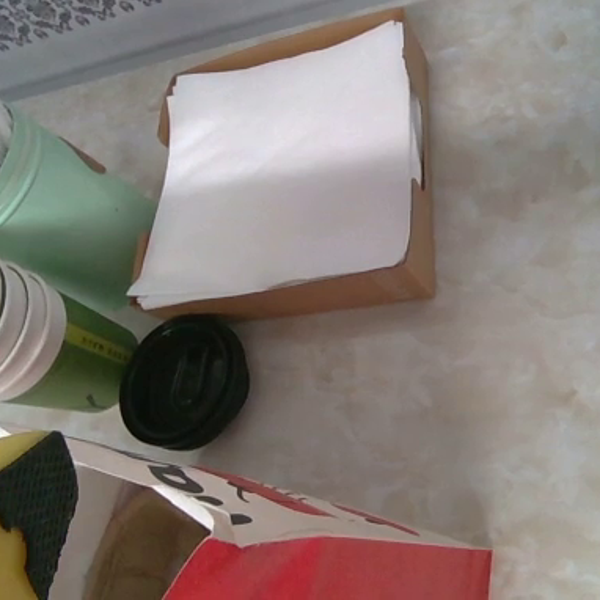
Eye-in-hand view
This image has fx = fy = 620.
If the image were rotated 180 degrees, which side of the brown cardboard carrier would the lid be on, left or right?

right

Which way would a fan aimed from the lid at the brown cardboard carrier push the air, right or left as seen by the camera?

right

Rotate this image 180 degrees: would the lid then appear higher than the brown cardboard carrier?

yes

